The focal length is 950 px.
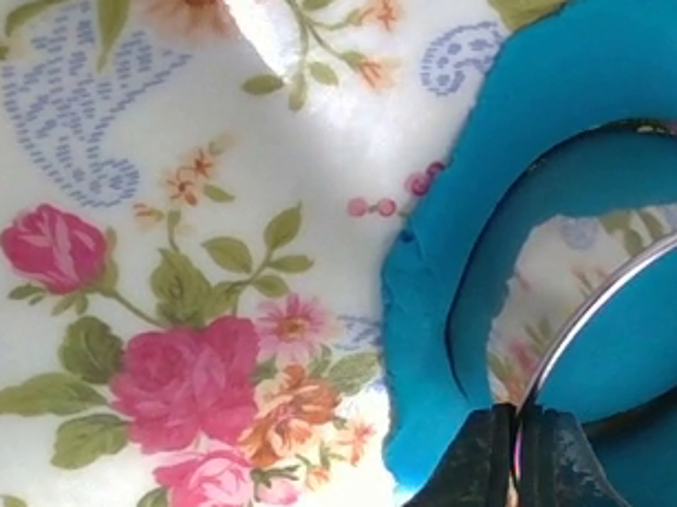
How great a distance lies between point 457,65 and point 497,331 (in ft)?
0.136

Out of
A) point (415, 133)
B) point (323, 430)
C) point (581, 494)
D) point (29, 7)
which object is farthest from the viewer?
point (323, 430)

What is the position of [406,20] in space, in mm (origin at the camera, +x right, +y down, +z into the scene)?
(11, -34, 141)

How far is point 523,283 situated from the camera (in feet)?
0.473

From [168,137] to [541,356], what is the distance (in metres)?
0.060

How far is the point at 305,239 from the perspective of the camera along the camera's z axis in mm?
153

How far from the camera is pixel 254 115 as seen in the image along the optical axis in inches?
5.59

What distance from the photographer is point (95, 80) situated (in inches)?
5.26

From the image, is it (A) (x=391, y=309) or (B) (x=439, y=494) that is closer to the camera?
(B) (x=439, y=494)

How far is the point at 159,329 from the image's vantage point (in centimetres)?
15.3

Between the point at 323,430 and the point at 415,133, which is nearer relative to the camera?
the point at 415,133

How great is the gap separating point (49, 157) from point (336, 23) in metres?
0.042

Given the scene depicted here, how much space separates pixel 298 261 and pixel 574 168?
1.83 inches

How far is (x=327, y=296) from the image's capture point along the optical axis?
0.519 feet

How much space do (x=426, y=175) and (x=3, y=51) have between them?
6.1 cm

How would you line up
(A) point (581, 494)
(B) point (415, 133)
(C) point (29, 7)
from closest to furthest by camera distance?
(A) point (581, 494), (C) point (29, 7), (B) point (415, 133)

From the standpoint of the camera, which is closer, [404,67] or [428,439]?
[404,67]

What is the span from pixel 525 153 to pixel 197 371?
0.063 m

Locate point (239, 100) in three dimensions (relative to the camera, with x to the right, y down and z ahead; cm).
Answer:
(-1.3, -2.1, 14.0)

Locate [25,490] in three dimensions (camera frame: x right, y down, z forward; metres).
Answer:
(-0.048, 0.038, 0.160)

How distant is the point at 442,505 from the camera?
97 millimetres

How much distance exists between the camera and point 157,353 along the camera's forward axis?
0.154 meters

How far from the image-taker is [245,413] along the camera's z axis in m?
0.164
